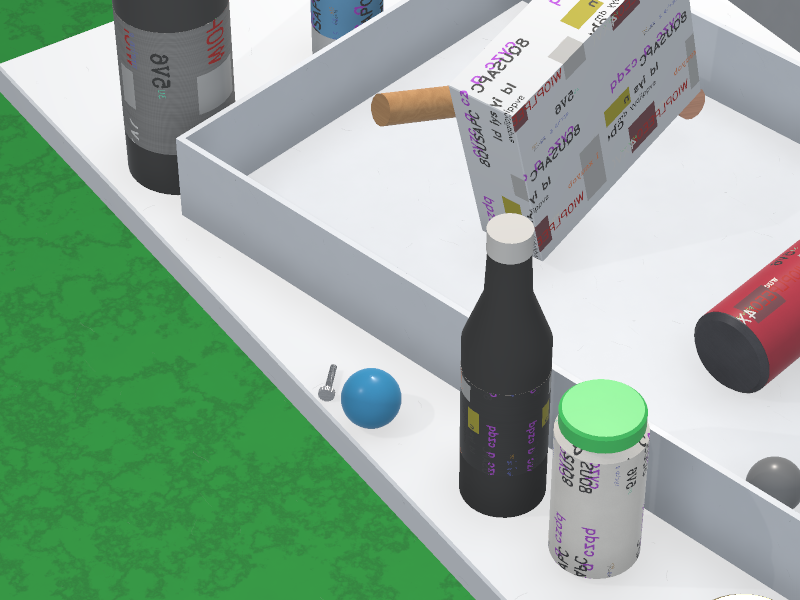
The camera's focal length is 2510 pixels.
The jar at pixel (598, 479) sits 159 centimetres from the camera.
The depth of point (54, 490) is 298 centimetres.
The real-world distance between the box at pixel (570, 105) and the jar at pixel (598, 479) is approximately 33 centimetres.
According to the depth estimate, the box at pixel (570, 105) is 180 centimetres from the camera.
